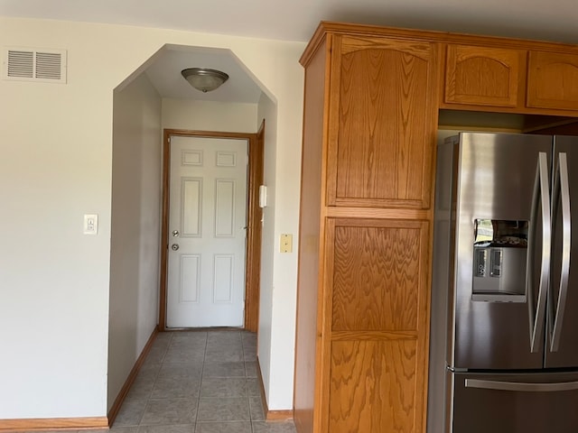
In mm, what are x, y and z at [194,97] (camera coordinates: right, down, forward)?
(-896, -1128, 3762)

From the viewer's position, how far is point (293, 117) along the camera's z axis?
2373mm

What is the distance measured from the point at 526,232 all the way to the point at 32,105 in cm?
257

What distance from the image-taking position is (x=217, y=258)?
158 inches

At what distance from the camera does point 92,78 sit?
220 centimetres

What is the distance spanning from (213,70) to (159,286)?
216cm

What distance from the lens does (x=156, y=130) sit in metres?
3.59

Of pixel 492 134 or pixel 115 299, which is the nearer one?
pixel 492 134

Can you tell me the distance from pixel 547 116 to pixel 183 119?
9.77ft

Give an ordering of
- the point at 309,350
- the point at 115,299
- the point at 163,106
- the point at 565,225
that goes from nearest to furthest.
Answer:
the point at 565,225
the point at 309,350
the point at 115,299
the point at 163,106

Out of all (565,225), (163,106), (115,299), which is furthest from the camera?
(163,106)

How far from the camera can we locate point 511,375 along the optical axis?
176 cm

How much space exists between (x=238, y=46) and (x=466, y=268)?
5.65 feet

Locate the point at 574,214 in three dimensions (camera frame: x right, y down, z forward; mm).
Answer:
(1268, -10, 1757)

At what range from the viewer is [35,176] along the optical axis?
7.22 feet

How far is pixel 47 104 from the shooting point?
86.0 inches

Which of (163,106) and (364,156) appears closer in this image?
(364,156)

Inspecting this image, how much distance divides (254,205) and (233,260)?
61 cm

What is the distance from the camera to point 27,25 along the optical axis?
7.04 feet

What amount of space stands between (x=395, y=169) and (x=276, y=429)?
5.50ft

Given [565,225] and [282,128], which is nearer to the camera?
[565,225]

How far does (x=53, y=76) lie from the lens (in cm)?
218

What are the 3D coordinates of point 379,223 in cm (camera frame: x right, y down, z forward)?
(42, 3, 184)
